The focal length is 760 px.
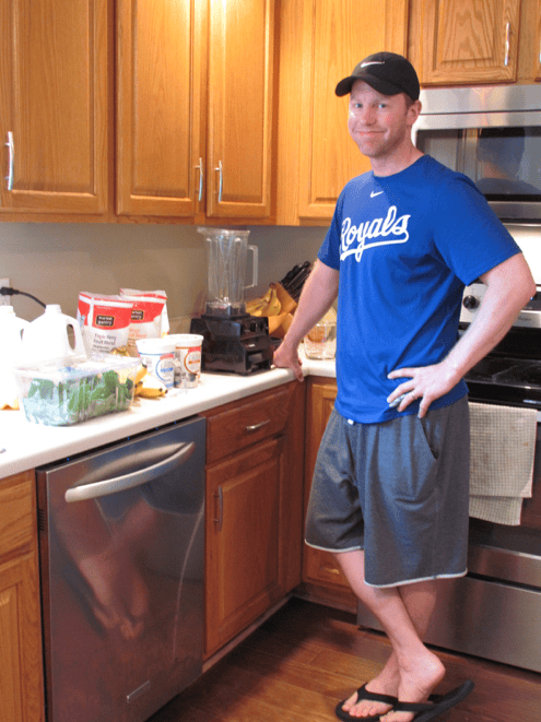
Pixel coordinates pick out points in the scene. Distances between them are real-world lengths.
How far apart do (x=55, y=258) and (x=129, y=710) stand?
1.26 meters

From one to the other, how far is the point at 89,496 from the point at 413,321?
839 mm

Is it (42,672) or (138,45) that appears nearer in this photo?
(42,672)

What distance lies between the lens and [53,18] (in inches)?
69.3

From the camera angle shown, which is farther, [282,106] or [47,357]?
[282,106]

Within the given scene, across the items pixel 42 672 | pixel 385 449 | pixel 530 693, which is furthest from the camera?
pixel 530 693

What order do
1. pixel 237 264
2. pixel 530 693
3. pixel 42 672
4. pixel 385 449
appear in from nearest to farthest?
pixel 42 672 < pixel 385 449 < pixel 530 693 < pixel 237 264

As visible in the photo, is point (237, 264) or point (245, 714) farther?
point (237, 264)

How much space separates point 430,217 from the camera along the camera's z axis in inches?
68.8

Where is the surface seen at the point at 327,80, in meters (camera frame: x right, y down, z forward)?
(0.19, -0.96, 2.61)

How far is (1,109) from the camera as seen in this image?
65.5 inches

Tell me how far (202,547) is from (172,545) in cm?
15

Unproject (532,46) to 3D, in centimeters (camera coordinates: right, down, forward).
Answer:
(78, -93, 226)

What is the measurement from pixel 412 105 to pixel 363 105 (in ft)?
0.40

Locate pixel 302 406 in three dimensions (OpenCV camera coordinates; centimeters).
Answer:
(10, 15, 252)

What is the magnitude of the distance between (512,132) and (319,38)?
30.1 inches

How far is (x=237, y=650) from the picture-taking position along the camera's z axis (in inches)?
93.7

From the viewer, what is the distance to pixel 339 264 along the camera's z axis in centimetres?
215

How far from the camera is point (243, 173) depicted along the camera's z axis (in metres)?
2.55

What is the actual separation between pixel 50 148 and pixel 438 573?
4.65ft

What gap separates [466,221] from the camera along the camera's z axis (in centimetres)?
171

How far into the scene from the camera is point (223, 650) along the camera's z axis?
2305 millimetres

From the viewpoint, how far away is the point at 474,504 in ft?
7.50
